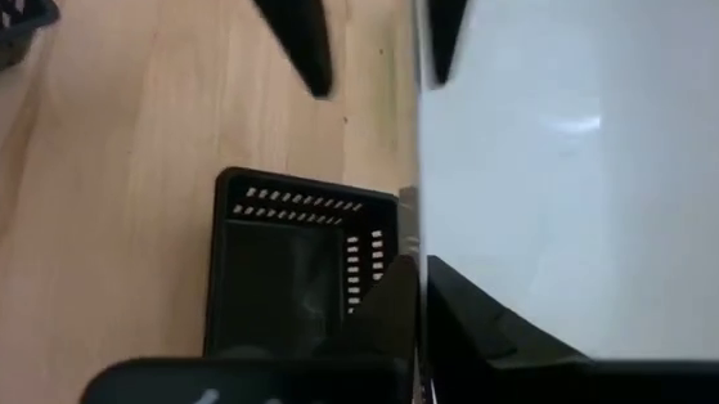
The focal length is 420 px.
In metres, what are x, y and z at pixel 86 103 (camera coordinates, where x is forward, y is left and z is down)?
(0.230, 0.148, -0.053)

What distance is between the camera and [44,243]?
0.205m

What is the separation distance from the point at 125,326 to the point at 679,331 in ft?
0.852

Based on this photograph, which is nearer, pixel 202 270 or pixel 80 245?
pixel 80 245

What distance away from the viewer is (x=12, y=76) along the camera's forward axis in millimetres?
215

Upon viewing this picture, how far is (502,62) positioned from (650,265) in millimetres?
108

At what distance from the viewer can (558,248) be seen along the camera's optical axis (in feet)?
0.554

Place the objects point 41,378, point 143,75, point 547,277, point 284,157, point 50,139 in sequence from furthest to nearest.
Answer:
point 284,157
point 143,75
point 50,139
point 41,378
point 547,277

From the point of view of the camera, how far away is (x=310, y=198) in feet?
0.789

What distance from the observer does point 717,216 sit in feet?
0.580

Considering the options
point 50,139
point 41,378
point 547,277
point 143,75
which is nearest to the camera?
point 547,277

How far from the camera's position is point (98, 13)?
0.244 m

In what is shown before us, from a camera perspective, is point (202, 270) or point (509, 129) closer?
point (509, 129)

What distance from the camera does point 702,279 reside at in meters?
0.174

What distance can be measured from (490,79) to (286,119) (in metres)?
0.162

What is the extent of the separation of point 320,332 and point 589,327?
15.7 centimetres

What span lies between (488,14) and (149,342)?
0.744ft

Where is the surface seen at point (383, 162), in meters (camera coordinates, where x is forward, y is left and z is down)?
(0.333, -0.020, -0.031)

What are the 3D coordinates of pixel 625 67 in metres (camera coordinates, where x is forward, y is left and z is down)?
(0.179, -0.118, -0.060)

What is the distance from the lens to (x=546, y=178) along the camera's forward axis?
6.75 inches

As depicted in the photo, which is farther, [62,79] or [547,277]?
[62,79]

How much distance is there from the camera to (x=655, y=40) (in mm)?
180

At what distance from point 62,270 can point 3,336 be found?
0.034 metres
